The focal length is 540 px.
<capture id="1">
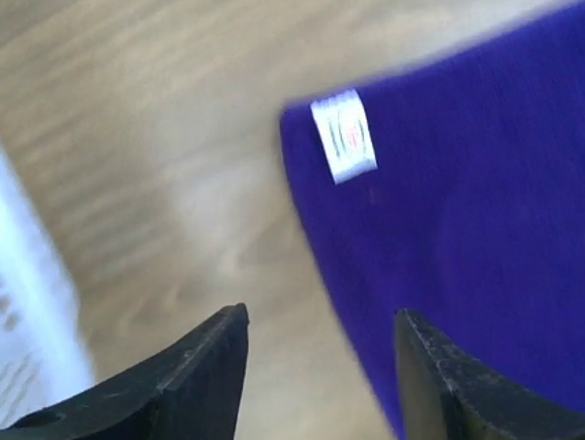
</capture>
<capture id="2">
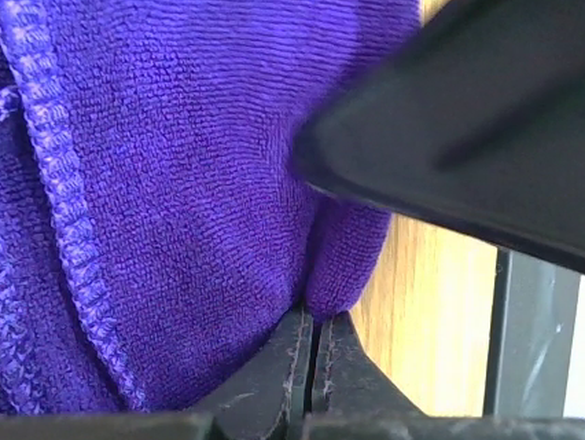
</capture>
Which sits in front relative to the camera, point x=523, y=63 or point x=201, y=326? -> That's point x=523, y=63.
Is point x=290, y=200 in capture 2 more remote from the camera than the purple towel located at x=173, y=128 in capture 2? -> Yes.
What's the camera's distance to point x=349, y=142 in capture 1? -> It's roughly 10.6 in from the lens.
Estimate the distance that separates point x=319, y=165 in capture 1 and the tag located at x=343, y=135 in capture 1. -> approx 0.8 in
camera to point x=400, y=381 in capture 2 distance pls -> About 8.0 in.
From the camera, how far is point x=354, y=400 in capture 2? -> About 3.2 in.
